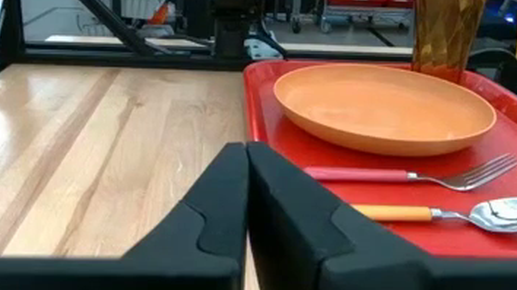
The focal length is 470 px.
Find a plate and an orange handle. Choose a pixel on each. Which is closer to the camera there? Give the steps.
Plate: pixel (384, 111), depth ≈ 58.1 cm
Orange handle: pixel (387, 210), depth ≈ 38.5 cm
Compare the depths: 38.5 < 58.1
Closer to the camera: orange handle
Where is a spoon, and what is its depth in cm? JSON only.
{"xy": [510, 214], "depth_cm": 37.0}
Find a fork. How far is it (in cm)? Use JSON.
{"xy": [481, 174], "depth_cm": 45.3}
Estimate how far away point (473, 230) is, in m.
0.373
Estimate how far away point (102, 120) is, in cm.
56.9
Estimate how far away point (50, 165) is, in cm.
46.6
